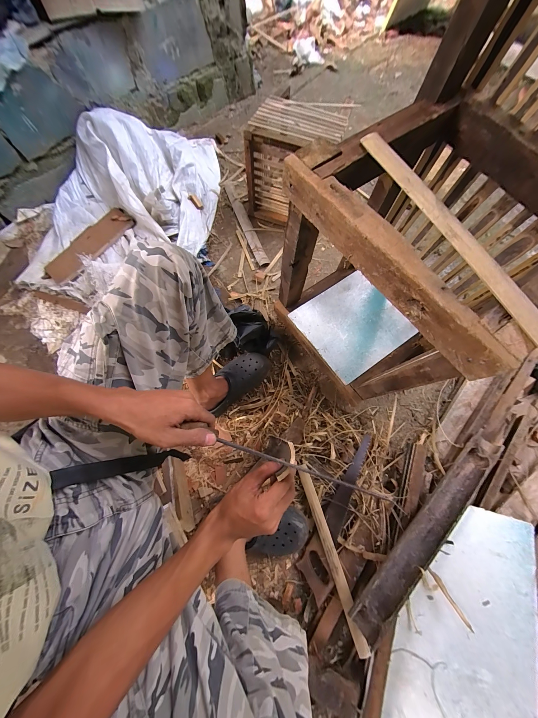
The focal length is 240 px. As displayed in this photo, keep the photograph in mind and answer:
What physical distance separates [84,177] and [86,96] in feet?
0.929

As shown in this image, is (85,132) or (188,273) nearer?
(188,273)

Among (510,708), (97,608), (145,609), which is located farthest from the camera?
(510,708)

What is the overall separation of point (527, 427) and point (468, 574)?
47.5 cm

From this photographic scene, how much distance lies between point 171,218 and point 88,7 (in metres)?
0.665

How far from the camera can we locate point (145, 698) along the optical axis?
28.1 cm

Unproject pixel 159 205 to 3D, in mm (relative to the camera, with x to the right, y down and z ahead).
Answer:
(-411, -577, 887)

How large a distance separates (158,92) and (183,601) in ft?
5.830

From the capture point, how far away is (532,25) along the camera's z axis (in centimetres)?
33.0

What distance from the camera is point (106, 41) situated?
2.865 ft

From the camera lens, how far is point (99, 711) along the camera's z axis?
0.234m

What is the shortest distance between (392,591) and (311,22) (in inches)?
120.19

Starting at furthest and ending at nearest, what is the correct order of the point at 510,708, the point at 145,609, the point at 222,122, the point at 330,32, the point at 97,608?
1. the point at 330,32
2. the point at 222,122
3. the point at 510,708
4. the point at 97,608
5. the point at 145,609

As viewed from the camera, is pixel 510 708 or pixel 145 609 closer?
pixel 145 609

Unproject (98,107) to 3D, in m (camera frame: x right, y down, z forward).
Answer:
(-0.688, -1.013, 0.950)

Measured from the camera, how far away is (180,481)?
611 mm

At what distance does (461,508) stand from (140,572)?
72.2 centimetres

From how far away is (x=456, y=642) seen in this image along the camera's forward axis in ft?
1.768

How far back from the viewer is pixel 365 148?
358 millimetres

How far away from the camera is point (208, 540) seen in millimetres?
316

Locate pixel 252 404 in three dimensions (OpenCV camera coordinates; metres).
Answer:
(-0.055, 0.151, 0.789)

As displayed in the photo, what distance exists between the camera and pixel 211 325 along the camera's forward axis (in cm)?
55.2

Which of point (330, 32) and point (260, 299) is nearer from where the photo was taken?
point (260, 299)
